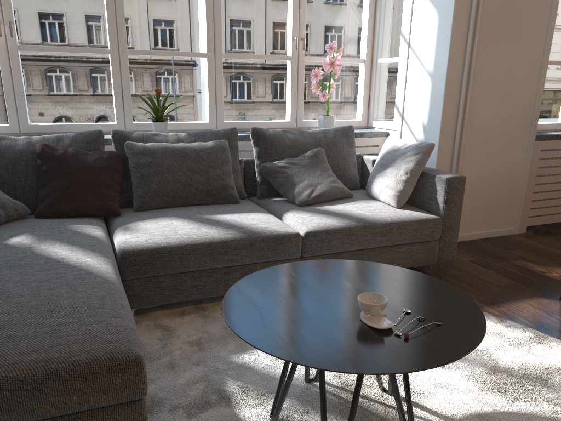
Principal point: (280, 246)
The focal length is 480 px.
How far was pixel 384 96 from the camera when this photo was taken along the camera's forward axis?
95.8 feet

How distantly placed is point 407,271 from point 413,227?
1078 mm

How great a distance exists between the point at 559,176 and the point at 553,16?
127 centimetres

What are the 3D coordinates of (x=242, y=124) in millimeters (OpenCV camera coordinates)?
(-300, -977, 3875)

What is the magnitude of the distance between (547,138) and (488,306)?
6.45 feet

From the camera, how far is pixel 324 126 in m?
3.94

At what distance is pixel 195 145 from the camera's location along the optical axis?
3060 mm

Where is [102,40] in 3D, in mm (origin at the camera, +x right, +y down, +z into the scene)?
(-19029, -21982, 51697)

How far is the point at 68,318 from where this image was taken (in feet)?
5.11

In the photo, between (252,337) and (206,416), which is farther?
(206,416)

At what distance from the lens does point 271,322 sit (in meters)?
1.47

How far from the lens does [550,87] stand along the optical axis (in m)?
42.0

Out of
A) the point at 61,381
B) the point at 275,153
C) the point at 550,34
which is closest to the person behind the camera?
the point at 61,381

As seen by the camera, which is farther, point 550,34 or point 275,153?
point 550,34

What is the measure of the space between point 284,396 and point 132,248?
1108 millimetres

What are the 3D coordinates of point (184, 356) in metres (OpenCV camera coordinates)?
(-0.43, 0.48, 2.15)

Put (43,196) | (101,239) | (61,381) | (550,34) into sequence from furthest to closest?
1. (550,34)
2. (43,196)
3. (101,239)
4. (61,381)

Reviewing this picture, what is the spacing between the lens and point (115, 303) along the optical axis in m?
1.69

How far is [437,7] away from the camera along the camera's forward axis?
11.1ft

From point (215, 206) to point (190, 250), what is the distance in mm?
660

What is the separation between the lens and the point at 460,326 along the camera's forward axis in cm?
145

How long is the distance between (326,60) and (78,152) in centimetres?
219

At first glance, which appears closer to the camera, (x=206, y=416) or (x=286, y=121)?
(x=206, y=416)
